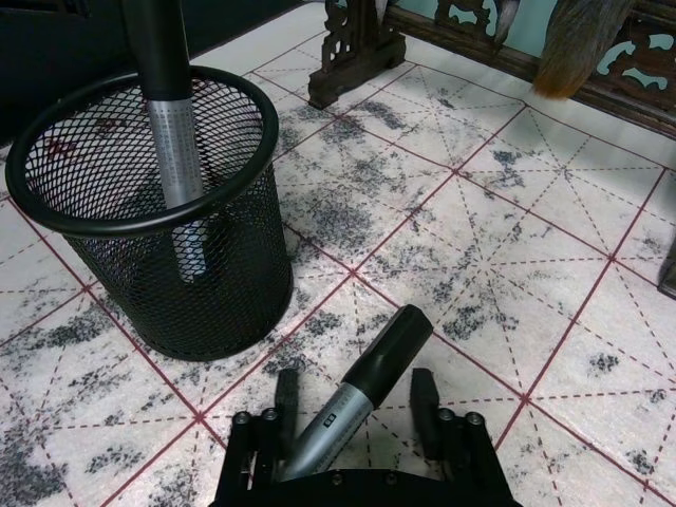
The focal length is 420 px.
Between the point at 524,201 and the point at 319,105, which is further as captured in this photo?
the point at 319,105

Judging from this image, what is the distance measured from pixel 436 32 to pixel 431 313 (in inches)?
7.00

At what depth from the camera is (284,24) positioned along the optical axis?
38.8 cm

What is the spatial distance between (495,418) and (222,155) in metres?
0.17

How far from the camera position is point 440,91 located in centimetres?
31.8

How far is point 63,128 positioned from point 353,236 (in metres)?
0.14

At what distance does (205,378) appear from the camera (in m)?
0.19

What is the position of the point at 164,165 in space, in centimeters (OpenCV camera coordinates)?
(-6.9, -3.6, 16.7)

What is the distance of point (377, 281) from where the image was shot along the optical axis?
0.22 meters

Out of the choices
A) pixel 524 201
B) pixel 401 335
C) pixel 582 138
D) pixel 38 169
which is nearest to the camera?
pixel 38 169

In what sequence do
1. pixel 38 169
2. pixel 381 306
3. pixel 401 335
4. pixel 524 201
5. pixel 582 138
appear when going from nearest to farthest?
pixel 38 169 → pixel 401 335 → pixel 381 306 → pixel 524 201 → pixel 582 138

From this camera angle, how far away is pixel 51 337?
0.20 m

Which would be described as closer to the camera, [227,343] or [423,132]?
[227,343]

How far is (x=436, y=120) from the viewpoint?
0.29 metres

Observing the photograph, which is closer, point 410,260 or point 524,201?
point 410,260

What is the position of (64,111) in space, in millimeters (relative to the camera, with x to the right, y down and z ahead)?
(-103, -54, 156)

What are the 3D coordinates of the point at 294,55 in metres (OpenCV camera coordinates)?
(-0.035, -0.170, 0.354)

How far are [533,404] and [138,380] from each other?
0.17 metres

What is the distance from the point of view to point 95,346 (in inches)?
7.70

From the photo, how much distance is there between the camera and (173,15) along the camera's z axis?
14.4 cm

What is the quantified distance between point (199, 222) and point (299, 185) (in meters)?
0.13

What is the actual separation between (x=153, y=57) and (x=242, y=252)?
76mm

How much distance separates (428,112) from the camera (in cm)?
30.2
